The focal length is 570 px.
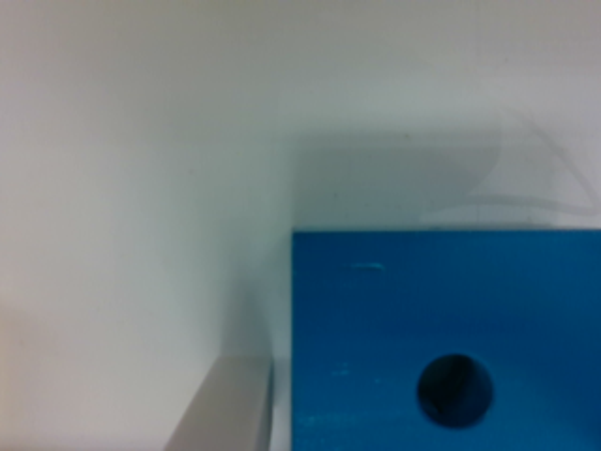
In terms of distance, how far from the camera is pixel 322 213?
0.491 feet

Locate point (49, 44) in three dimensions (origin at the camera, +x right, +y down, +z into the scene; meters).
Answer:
(-0.063, -0.045, 0.146)

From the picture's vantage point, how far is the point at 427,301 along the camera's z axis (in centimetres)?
12.3

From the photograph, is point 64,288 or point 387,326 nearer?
point 387,326

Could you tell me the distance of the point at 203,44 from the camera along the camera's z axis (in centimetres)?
14.7

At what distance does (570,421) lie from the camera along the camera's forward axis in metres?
0.12

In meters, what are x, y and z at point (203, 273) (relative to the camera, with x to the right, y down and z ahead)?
(-0.025, 0.013, 0.150)

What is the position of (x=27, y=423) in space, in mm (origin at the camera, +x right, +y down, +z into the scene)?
(-71, 52, 150)

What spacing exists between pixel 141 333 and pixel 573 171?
120 mm

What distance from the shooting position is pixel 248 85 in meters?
0.15

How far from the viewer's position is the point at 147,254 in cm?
14.9

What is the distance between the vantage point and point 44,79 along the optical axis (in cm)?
14.6

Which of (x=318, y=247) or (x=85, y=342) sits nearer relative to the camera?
(x=318, y=247)

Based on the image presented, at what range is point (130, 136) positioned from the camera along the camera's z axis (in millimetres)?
147

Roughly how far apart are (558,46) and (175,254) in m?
0.11

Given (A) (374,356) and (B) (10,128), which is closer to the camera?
(A) (374,356)

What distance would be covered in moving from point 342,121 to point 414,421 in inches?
2.93

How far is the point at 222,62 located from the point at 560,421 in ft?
0.38

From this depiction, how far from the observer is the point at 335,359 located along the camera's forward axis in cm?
12.4

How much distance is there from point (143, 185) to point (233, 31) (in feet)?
0.15

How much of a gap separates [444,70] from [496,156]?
1.03 inches
